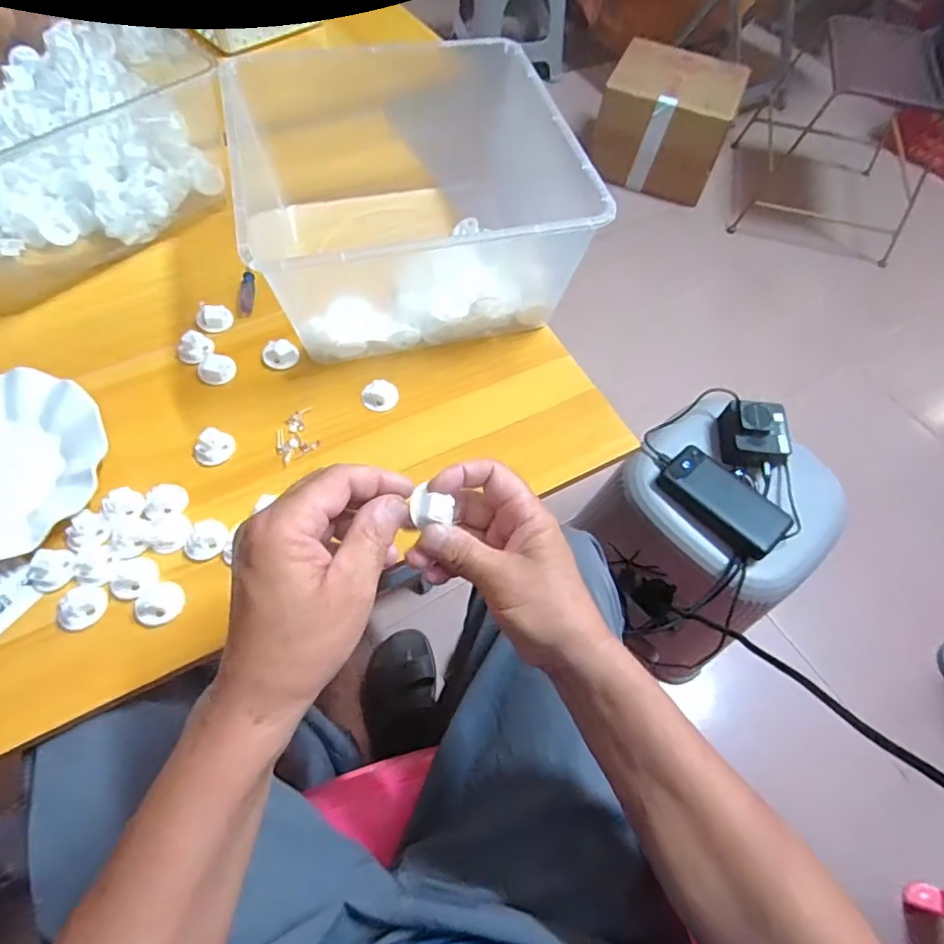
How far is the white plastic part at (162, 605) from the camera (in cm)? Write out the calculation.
Opposite edges: (133, 604), (185, 604)
Physical size ≈ 3.9 cm
Apparent size = 185 - 133 = 52 px
Focal length ≈ 560 px
Depth = focal length · physical size / apparent size = 560 · 3.9 / 52 = 42.0 cm
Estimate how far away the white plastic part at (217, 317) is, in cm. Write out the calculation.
Opposite edges: (195, 318), (234, 318)
Physical size ≈ 3.9 cm
Apparent size = 234 - 195 = 39 px
Depth = focal length · physical size / apparent size = 560 · 3.9 / 39 = 56.0 cm
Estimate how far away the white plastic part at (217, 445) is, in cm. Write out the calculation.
Opposite edges: (193, 447), (236, 447)
Physical size ≈ 3.7 cm
Apparent size = 236 - 193 = 43 px
Depth = focal length · physical size / apparent size = 560 · 3.7 / 43 = 48.2 cm
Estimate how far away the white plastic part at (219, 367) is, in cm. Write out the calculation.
Opposite edges: (196, 370), (237, 370)
Physical size ≈ 3.9 cm
Apparent size = 237 - 196 = 41 px
Depth = focal length · physical size / apparent size = 560 · 3.9 / 41 = 53.3 cm
